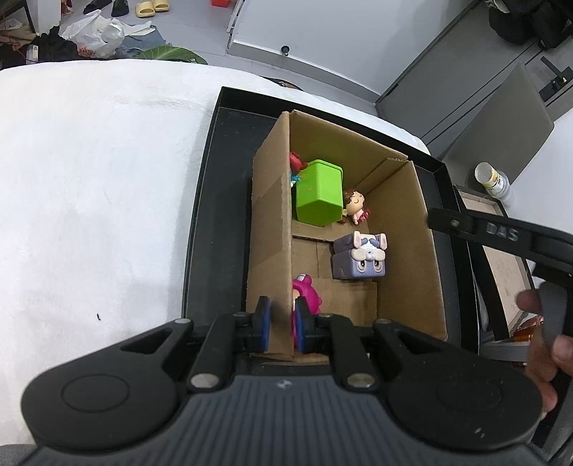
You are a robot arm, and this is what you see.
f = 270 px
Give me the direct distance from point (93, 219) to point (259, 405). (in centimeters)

Best guess: 24.5cm.

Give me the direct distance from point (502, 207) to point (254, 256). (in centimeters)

Best guess: 89.8cm.

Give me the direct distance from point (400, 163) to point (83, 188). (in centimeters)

Best guess: 34.4cm.

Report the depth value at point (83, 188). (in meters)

That's 0.215m.

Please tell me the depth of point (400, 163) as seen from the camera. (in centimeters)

27.2cm, roughly.

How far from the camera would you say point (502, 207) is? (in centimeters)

The depth is 66.7cm.

